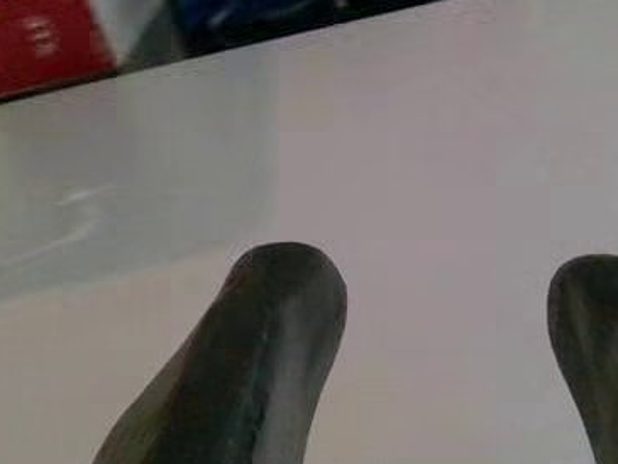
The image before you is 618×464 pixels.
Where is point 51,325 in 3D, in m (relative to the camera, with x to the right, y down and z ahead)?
(-0.130, 0.048, 0.372)

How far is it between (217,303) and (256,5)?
79.5 cm

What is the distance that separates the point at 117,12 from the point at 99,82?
127mm

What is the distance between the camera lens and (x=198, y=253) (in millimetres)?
397

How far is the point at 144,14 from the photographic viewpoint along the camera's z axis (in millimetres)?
924

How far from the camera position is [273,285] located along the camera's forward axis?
0.283ft

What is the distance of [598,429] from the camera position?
88 mm

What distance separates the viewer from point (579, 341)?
0.307ft

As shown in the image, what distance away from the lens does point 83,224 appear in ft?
1.520

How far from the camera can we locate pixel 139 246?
1.377ft

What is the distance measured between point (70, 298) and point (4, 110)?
1.422 feet

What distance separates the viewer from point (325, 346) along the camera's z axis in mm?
101

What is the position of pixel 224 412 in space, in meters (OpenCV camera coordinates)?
(-0.008, 0.017, 0.065)

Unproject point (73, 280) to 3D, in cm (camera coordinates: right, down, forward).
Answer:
(-13.1, 2.7, 40.7)

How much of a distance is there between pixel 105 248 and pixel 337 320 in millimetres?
345

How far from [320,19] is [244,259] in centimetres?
77.5

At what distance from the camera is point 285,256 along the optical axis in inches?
3.81
